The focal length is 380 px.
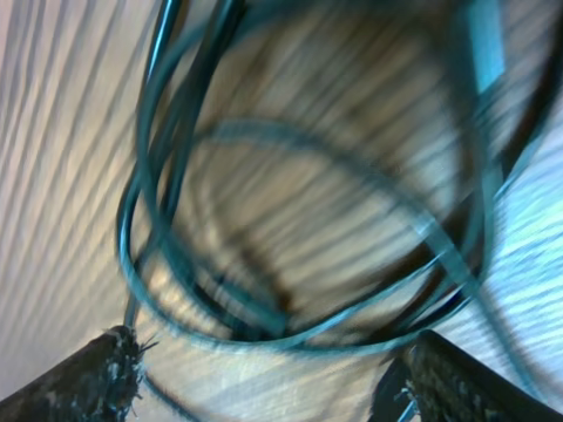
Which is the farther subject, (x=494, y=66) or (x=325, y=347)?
(x=325, y=347)

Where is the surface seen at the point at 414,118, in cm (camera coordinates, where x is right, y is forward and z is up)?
(3.9, 11.1, 2.7)

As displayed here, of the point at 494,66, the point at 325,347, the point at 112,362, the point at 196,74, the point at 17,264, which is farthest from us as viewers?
the point at 17,264

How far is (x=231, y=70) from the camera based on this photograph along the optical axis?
11.7cm

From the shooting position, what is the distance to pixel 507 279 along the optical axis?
0.128m

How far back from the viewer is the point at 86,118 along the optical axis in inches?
5.54

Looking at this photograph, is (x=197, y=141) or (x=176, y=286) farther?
(x=176, y=286)

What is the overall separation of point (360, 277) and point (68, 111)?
0.126m

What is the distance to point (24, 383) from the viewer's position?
0.870 feet

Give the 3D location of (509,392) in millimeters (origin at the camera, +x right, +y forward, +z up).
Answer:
(39, 64, -31)

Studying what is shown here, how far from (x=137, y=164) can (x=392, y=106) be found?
9.4 centimetres

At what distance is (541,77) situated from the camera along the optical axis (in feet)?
0.320

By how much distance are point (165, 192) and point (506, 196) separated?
11.7 centimetres

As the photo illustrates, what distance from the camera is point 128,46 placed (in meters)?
0.122

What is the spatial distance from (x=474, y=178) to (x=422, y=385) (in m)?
0.062

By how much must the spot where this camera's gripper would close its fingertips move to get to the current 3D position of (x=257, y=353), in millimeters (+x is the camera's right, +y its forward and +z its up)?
(-11, 88, -34)

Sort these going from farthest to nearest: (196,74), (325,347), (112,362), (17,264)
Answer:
(17,264), (325,347), (196,74), (112,362)

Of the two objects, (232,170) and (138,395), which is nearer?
(232,170)

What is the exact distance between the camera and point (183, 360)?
7.91 inches

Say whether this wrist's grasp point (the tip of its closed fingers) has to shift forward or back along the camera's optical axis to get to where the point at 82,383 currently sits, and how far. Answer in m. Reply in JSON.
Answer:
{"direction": "back", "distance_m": 0.029}

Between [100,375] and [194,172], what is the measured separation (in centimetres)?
8.2

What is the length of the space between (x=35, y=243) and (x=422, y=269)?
0.582ft

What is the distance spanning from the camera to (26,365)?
0.251 meters

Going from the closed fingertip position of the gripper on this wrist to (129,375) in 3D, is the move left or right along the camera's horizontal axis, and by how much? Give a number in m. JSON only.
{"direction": "left", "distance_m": 0.034}

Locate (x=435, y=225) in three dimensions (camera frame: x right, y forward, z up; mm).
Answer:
(51, 126, -5)

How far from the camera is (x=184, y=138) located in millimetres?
133

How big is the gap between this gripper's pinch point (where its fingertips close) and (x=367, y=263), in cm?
5.7
